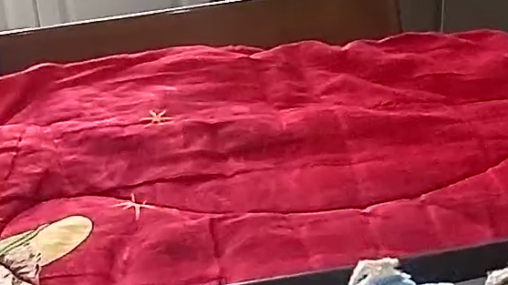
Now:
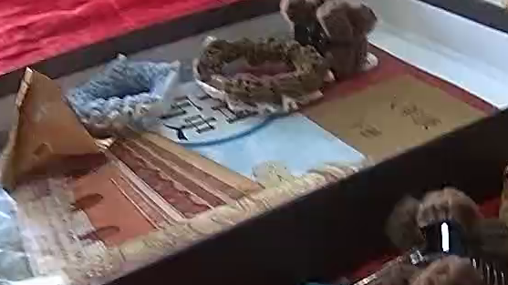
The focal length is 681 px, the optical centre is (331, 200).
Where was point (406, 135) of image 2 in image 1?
out of view
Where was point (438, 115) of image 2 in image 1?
out of view
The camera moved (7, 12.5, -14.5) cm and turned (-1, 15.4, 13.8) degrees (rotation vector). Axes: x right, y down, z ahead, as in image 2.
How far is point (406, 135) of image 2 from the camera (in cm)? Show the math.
Same point in image 1: out of view, so can't triangulate
Depth by eye ≈ 33.0 cm
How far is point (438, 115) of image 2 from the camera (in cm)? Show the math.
Same point in image 1: out of view, so can't triangulate
Depth by eye ≈ 34.5 cm
